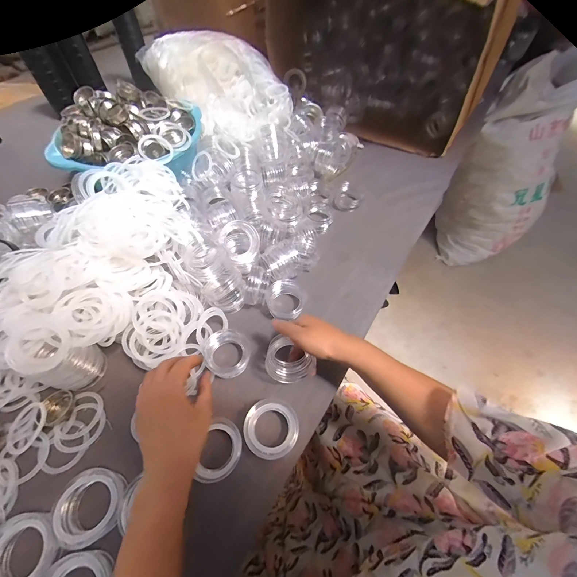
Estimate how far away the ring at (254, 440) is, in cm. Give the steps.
Endpoints: (269, 399), (269, 460)
Actual size ≈ 8.0 cm
Apparent size = 460 - 399 = 61 px
Focal length ≈ 270 px
Distance from the camera = focal length · actual size / apparent size = 270 · 8.0 / 61 = 35.4 cm
